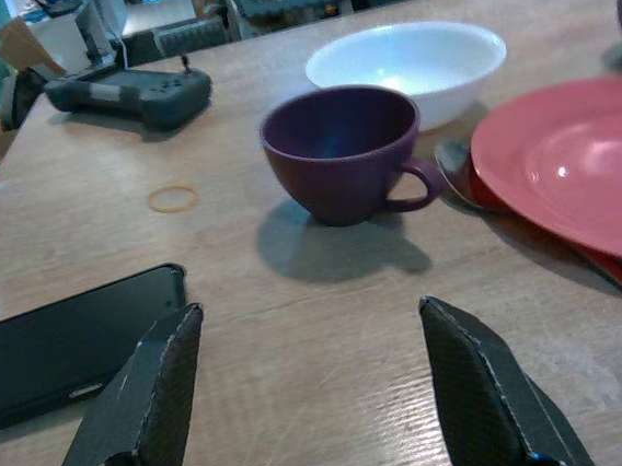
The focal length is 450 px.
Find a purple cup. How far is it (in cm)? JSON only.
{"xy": [338, 143], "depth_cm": 32.3}
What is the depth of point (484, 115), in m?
0.364
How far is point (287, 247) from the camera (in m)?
0.294
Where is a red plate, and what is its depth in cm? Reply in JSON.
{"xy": [548, 149], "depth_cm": 30.7}
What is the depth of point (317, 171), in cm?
25.6
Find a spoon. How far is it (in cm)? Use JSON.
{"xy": [452, 154], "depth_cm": 32.1}
